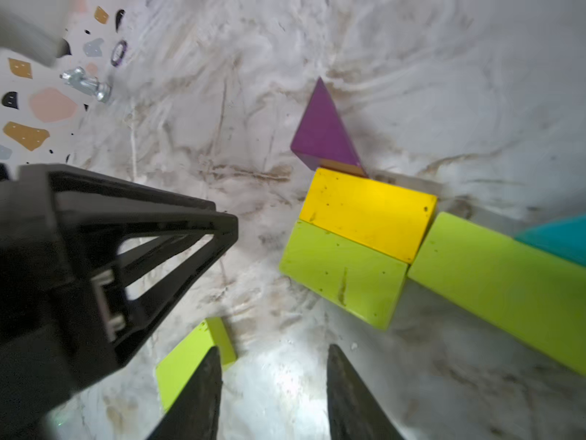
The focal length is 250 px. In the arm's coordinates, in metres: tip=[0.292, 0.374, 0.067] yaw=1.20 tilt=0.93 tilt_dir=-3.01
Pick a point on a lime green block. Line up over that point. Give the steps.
Lime green block: pixel (561, 306)
Going straight down, the gripper lands at: (322, 344)
Error right in the picture ~ 0.089 m
Error up in the picture ~ 0.019 m
Picture right, in the arm's axes = (cos(yaw), sin(yaw)) = (cos(1.20), sin(1.20)) = (0.362, 0.932)
Picture up, in the arm's axes = (-sin(yaw), cos(yaw)) = (-0.932, 0.362)
Move = error right * picture right + error up * picture up = 0.089 * (0.362, 0.932) + 0.019 * (-0.932, 0.362) = (0.015, 0.090) m
Goal = tip + move = (0.292, 0.374) + (0.015, 0.090) = (0.307, 0.464) m
Length of the move = sqrt(0.015**2 + 0.090**2) = 0.091 m
Lined up already (within 0.02 m)? 0.091 >= 0.02, so no
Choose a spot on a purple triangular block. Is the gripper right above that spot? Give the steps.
Purple triangular block: pixel (321, 144)
Going straight down, the gripper lands at: (322, 344)
Error right in the picture ~ 0.019 m
Error up in the picture ~ 0.090 m
Picture right, in the arm's axes = (cos(yaw), sin(yaw)) = (cos(1.20), sin(1.20)) = (0.362, 0.932)
Picture up, in the arm's axes = (-sin(yaw), cos(yaw)) = (-0.932, 0.362)
Move = error right * picture right + error up * picture up = 0.019 * (0.362, 0.932) + 0.090 * (-0.932, 0.362) = (-0.077, 0.050) m
Goal = tip + move = (0.292, 0.374) + (-0.077, 0.050) = (0.215, 0.424) m
Length of the move = sqrt((-0.077)**2 + 0.050**2) = 0.092 m
Lined up (within 0.02 m)? 0.092 >= 0.02, so no
